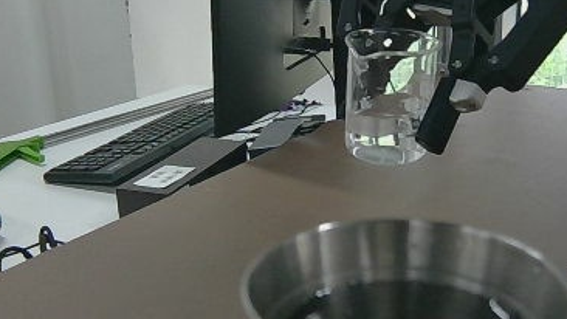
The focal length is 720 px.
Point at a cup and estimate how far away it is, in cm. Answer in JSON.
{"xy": [394, 62], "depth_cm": 34.7}
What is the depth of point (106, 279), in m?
0.641
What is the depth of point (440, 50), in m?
0.353
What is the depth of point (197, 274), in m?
0.647
